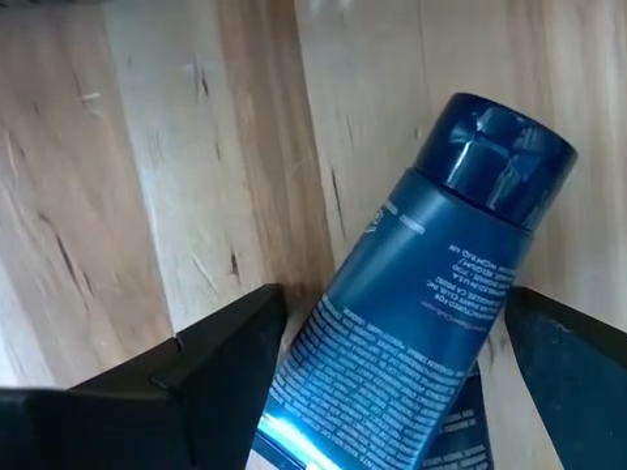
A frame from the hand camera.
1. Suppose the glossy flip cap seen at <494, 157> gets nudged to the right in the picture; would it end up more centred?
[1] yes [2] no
2
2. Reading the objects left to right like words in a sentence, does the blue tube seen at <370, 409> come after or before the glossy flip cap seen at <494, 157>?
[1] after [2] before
2
